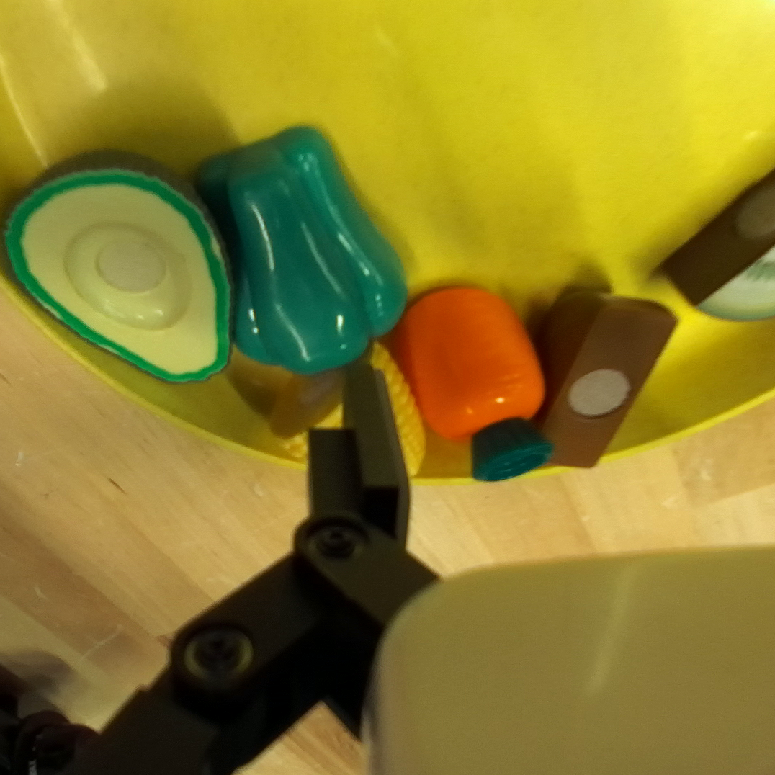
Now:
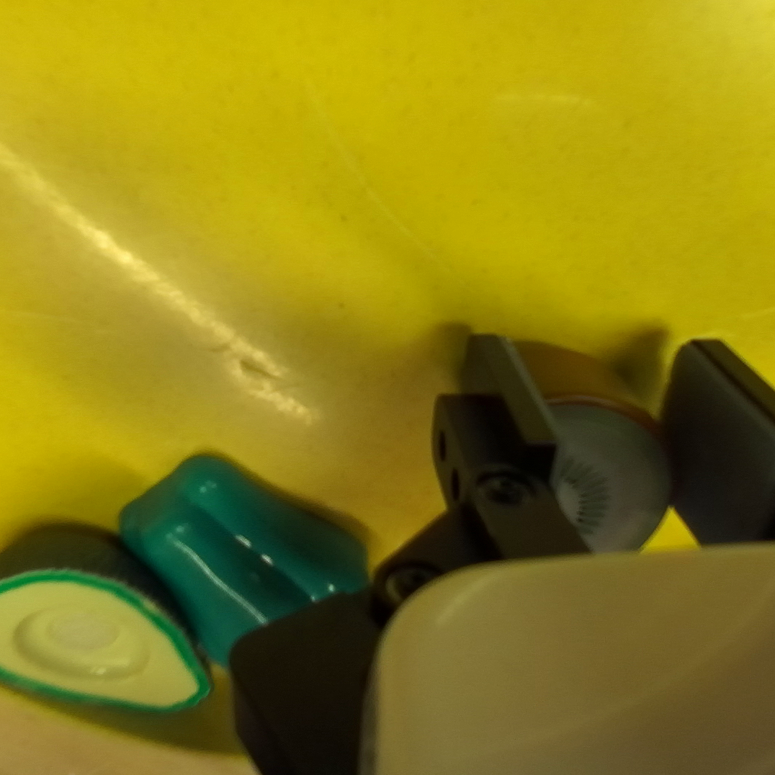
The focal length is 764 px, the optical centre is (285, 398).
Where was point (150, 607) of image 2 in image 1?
[215, 248]
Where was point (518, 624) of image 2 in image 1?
on the gripper
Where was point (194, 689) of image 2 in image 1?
[210, 360]
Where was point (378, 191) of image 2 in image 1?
out of view
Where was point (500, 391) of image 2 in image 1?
on the gripper
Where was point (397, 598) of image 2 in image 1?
on the gripper
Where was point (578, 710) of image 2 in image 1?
on the gripper
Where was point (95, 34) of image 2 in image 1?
out of view
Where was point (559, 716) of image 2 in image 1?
on the gripper
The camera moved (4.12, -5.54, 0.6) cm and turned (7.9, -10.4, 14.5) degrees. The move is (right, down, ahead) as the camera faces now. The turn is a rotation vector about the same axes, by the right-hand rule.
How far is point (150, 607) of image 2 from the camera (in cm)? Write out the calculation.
Same point in image 1: (215, 248)
Lens distortion: small
Without the rotation = (215, 248) rotated by (-7.9, 10.4, -14.5) degrees = (331, 359)
Parallax in y = 359 - 607 = -248 px
Pixels from centre = 359 - 398 = -39 px
Depth = (focal length * move down - pixels from centre * move ahead) / parallax = (764 * (-5.54) - (-39) * 0.6) / (-248) = (-4232.56 - (-23.4)) / (-248) = -4209.16 / (-248) = 17.0 cm
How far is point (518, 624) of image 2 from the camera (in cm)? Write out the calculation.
Same point in image 1: it moves with the camera, so can't triangulate
Depth by eye ≈ 7.2 cm
